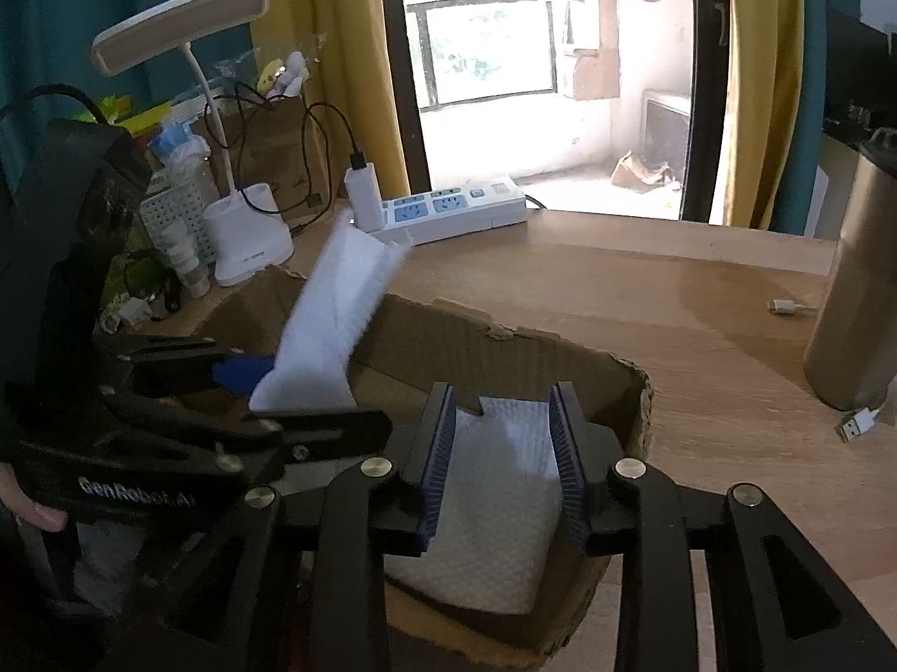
Input: In a horizontally flipped copy of this photo, which side would the power strip be on compared with the white desk lamp, left or right?
Output: left
Input: If the power strip started tipping sideways toward the white desk lamp, which side of the power strip, left or right as the camera sees it, would need a brace?
Output: left
